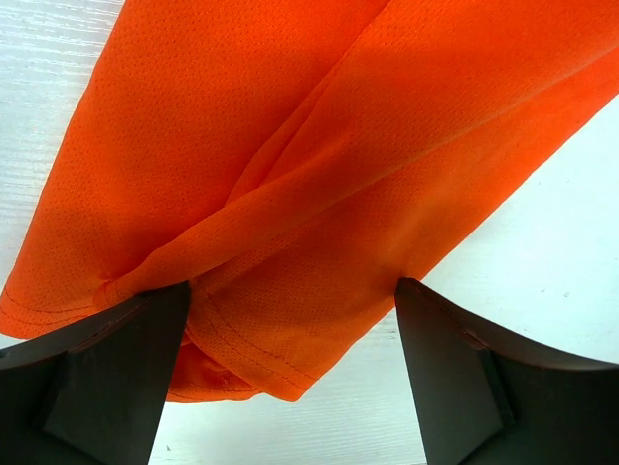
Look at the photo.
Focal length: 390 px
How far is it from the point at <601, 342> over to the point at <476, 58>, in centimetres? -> About 21.1 cm
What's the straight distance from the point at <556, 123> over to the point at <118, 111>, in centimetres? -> About 14.3 cm
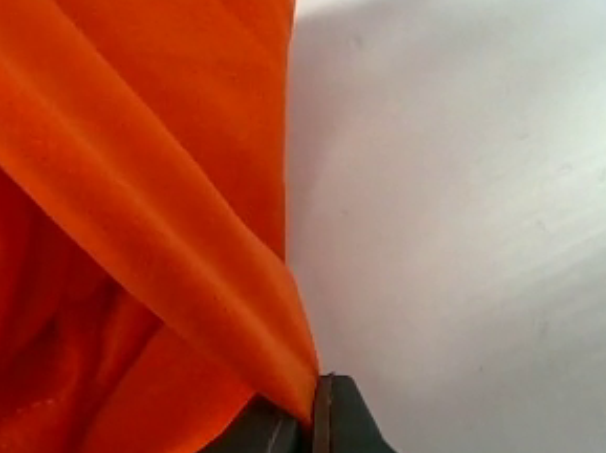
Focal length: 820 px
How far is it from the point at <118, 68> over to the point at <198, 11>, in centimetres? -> About 2.2 cm
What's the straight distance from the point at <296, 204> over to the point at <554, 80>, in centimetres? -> About 6.8 cm
